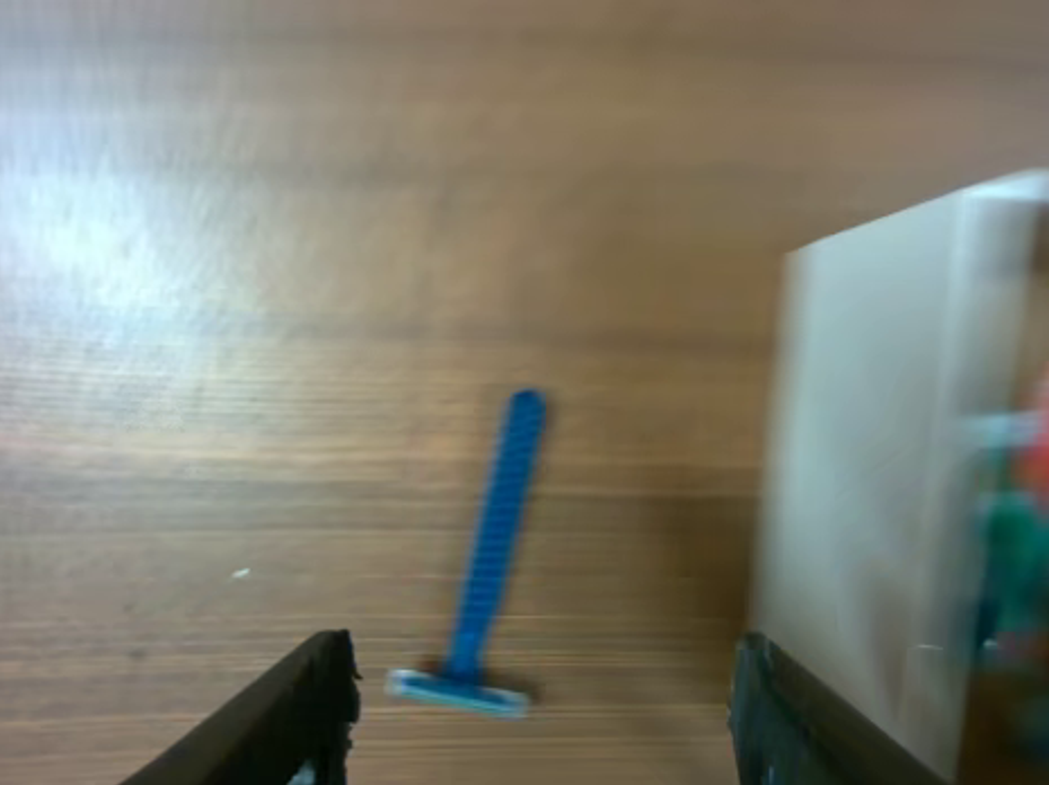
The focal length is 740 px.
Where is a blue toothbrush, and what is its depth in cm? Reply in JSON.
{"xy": [452, 689], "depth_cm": 26.3}
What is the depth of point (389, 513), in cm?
25.9
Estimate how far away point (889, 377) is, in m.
0.191
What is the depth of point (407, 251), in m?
0.253
